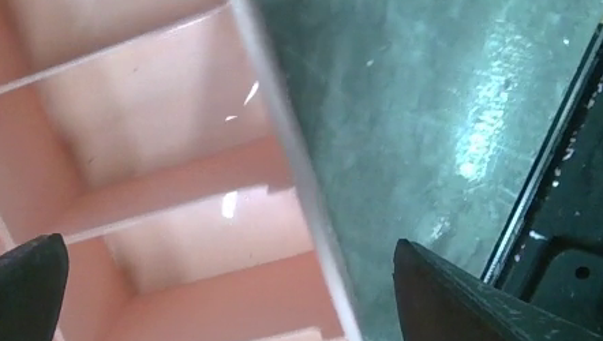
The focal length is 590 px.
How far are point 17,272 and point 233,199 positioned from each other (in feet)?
0.532

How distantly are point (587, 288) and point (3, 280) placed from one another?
25.1 cm

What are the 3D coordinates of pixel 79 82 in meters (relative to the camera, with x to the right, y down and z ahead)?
(-0.102, -0.040, 0.262)

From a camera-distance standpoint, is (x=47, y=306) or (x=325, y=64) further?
(x=325, y=64)

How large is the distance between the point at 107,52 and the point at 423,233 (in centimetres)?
16.1

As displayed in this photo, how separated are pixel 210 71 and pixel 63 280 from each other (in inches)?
5.38

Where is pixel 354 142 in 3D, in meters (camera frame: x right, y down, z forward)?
(0.023, -0.012, 0.265)

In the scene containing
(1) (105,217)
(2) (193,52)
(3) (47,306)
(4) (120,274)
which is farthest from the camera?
(4) (120,274)

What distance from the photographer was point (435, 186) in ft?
0.884

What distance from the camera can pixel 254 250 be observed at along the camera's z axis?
0.283 m

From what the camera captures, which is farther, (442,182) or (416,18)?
(442,182)

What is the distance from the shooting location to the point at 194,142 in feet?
0.883

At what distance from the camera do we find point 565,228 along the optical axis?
0.270 metres

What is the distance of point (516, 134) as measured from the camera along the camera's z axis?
0.260 meters

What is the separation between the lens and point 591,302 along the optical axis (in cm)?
27.5

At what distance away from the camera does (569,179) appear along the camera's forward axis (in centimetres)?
26.4

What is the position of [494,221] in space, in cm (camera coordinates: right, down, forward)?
(8.6, 2.3, 27.3)

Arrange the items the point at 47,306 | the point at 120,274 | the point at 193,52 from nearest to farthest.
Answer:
the point at 47,306 < the point at 193,52 < the point at 120,274

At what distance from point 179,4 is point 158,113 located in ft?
0.162

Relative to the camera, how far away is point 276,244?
28.1 centimetres

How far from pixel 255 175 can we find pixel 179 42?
0.067 meters

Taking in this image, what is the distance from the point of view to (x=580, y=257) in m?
0.270

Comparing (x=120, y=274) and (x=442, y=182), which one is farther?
(x=120, y=274)
